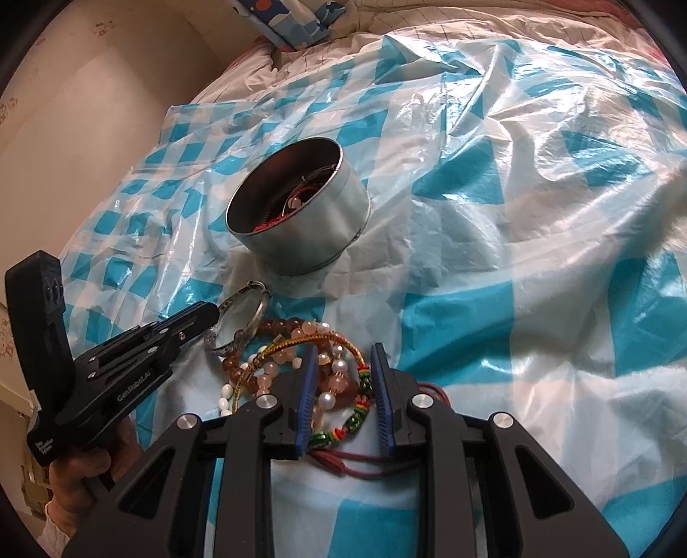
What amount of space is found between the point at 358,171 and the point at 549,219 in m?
0.158

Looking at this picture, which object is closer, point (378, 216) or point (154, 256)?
point (378, 216)

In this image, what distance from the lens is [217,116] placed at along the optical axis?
1.602ft

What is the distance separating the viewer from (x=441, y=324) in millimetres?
114

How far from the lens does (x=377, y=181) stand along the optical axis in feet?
0.633

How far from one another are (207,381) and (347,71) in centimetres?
52.8

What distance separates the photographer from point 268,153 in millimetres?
302

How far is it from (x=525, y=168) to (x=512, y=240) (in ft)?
0.173

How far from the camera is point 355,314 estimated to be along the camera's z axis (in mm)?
140

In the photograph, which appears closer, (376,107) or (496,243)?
(496,243)

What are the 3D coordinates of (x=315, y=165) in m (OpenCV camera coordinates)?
(-0.024, -0.098, 0.194)

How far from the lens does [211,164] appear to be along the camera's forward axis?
0.436 m

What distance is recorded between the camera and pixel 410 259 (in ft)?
0.426

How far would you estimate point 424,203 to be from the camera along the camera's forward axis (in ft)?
0.451

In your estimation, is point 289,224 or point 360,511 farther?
point 289,224

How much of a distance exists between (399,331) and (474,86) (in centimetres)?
27.0

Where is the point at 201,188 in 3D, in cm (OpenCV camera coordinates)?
(-19.4, -13.5, 30.2)
